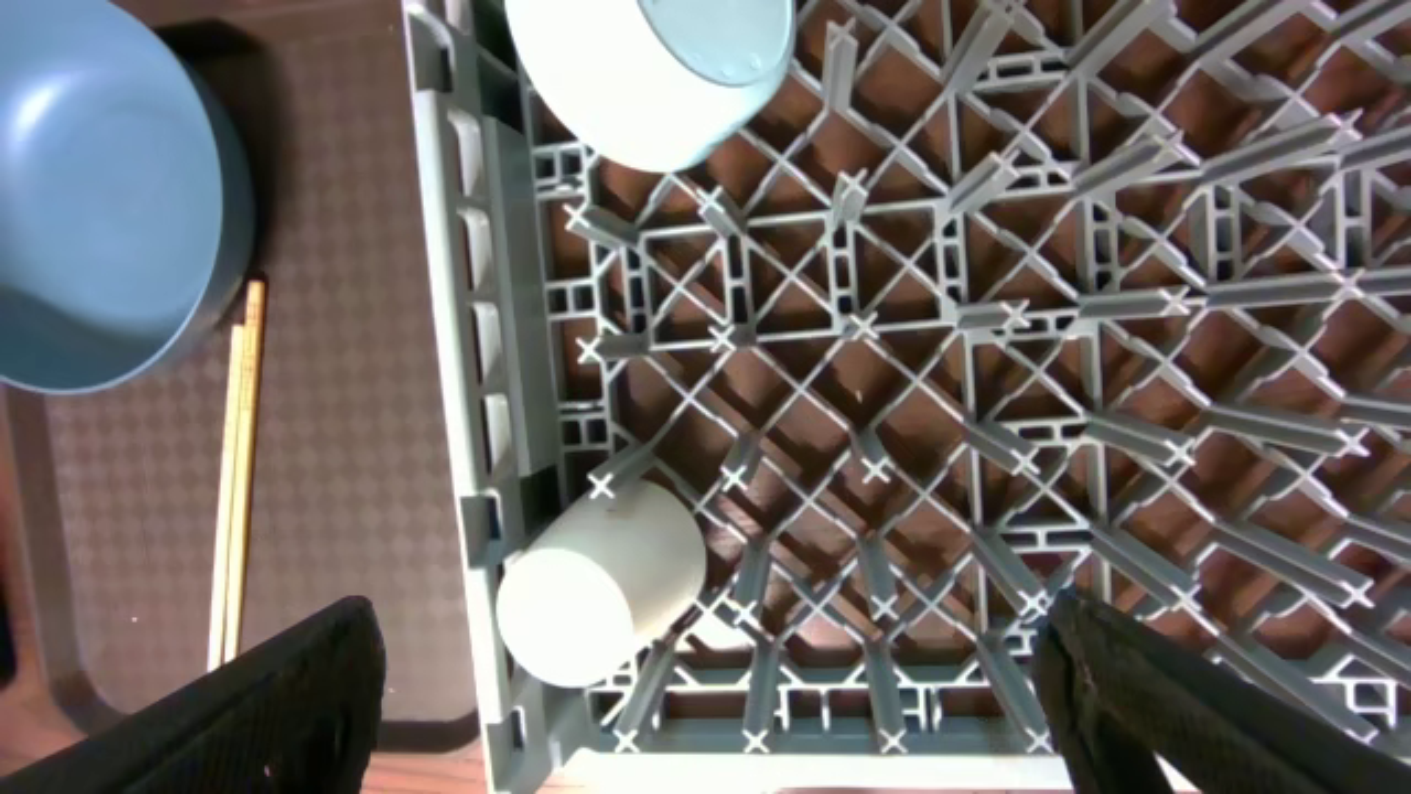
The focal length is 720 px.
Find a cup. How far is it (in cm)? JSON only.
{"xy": [600, 585], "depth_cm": 27.7}
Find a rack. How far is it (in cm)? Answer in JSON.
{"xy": [927, 398], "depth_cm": 34.3}
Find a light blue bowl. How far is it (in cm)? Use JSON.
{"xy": [111, 199], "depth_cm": 40.6}
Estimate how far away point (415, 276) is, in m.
0.38
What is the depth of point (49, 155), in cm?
40.4
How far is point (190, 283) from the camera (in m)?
0.40
